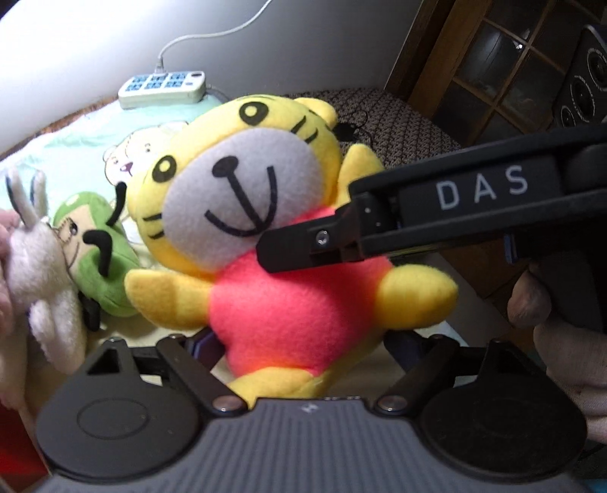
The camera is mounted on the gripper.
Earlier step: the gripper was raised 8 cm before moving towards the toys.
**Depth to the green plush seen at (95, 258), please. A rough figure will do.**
about 18 centimetres

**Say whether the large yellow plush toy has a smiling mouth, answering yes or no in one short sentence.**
Yes, the large yellow plush toy has a smiling mouth.

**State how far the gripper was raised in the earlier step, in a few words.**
8 cm

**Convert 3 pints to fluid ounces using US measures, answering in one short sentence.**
Three US pints equal 48 US fluid ounces.

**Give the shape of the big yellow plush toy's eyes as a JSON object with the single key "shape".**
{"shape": "round"}

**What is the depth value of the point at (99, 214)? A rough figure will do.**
about 19 centimetres

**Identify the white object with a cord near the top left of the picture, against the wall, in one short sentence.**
It is a power strip.

